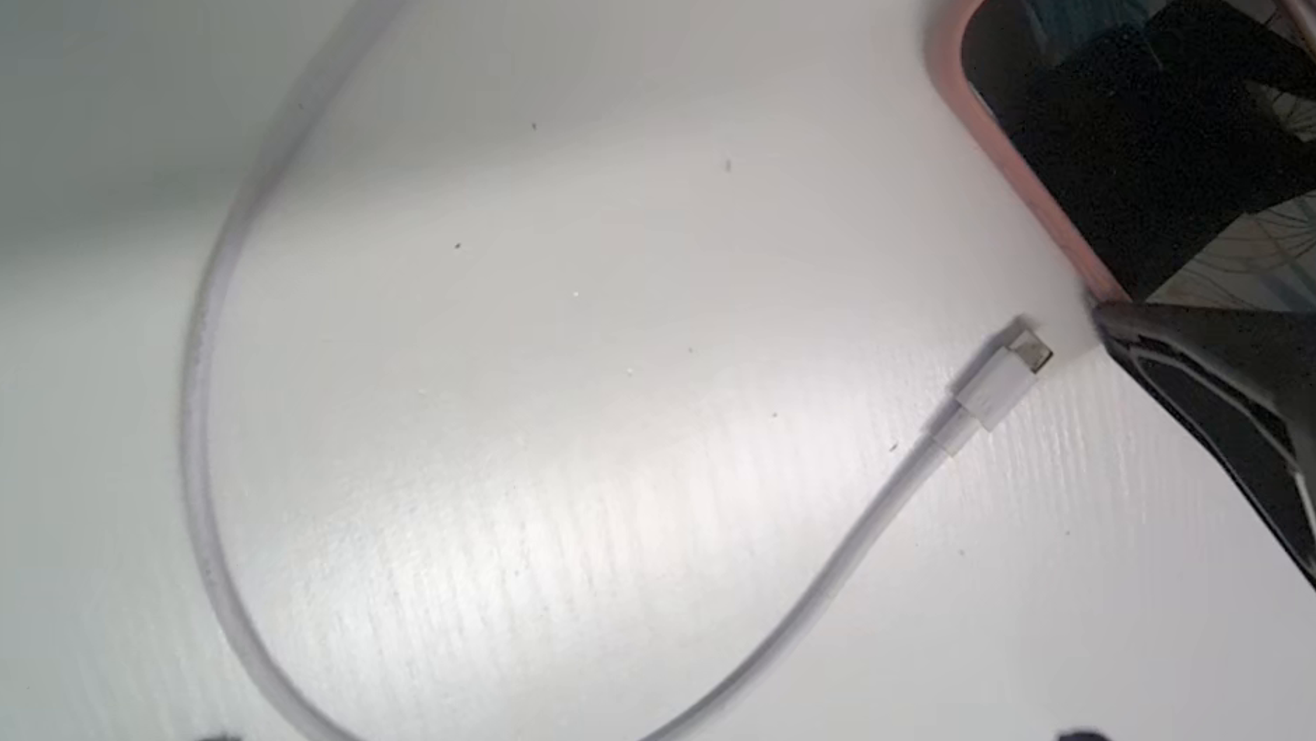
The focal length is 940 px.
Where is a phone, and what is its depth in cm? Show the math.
Location: (1126, 59)
Opposite edges: (1041, 219), (1311, 39)
Span in the image = √((1311 - 1041)² + (219 - 39)²) = 324 px
True span ≈ 7.7 cm
Distance = focal length × true span / span in the image = 940 × 7.7 / 324 = 22.3 cm
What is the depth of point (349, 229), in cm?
18.2
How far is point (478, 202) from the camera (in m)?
0.188
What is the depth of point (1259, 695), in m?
0.255
